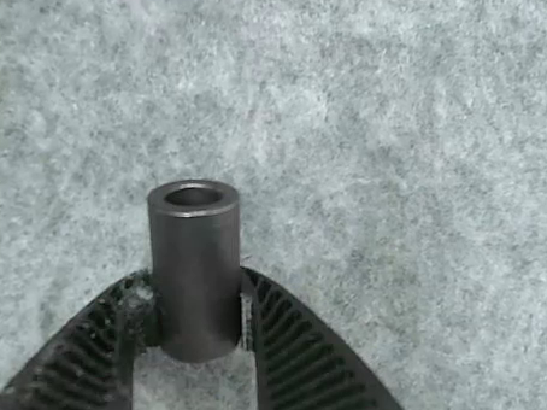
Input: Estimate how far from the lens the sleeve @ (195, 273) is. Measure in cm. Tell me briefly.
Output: From the viewpoint of this photo, the sleeve @ (195, 273) is 10.8 centimetres away.
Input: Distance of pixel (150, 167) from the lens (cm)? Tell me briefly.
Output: The distance between the lens and pixel (150, 167) is 13.0 centimetres.
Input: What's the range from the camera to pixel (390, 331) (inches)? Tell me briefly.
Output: Seen from the camera, pixel (390, 331) lies at a depth of 6.4 inches.
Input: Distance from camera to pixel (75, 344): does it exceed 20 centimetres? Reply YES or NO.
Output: NO
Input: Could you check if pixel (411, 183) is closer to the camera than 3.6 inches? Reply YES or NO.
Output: NO
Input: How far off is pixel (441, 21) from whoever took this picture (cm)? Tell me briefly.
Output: The z-distance from the camera to pixel (441, 21) is 16.9 centimetres.
